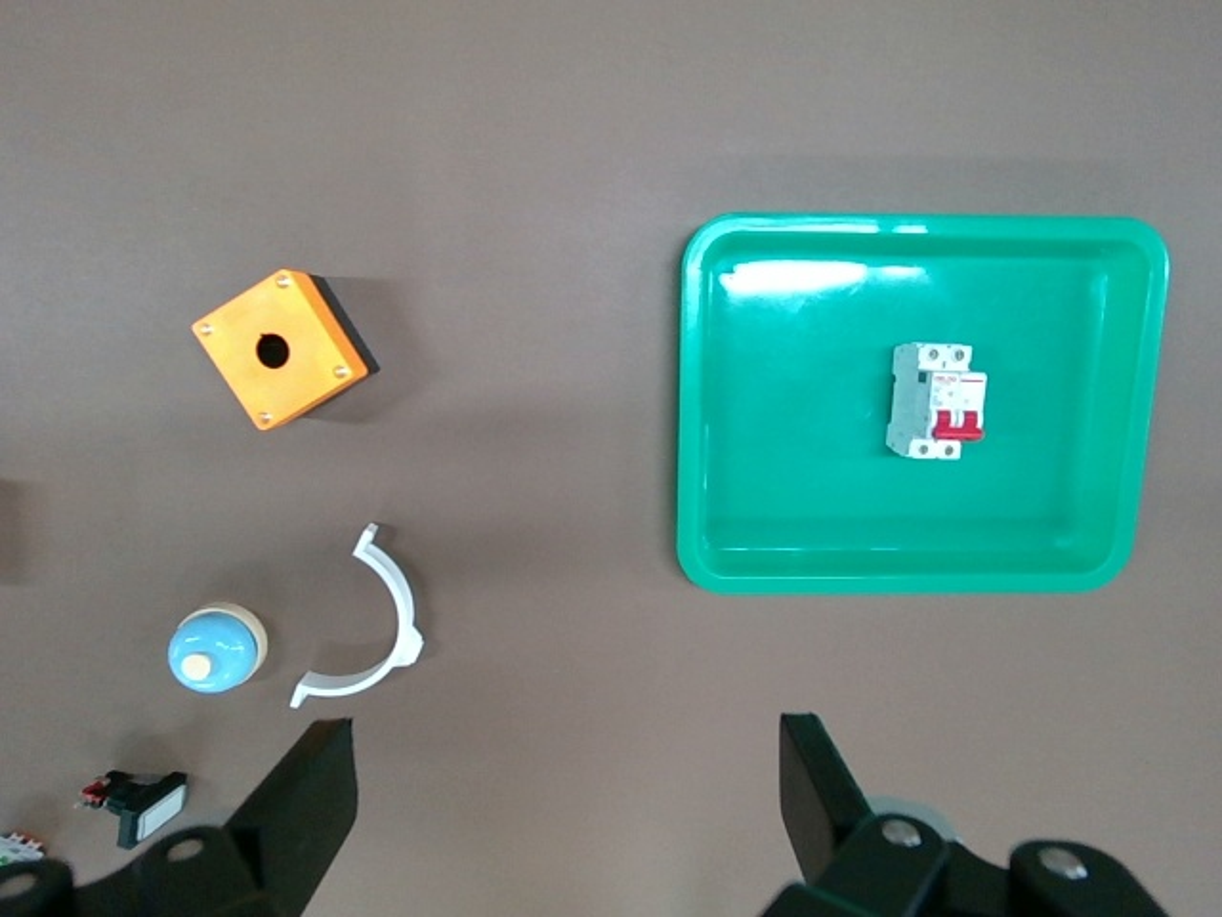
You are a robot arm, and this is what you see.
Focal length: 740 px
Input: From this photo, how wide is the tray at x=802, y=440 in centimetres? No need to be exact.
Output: 34 cm.
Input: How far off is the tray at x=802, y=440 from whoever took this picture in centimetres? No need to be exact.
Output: 54 cm.
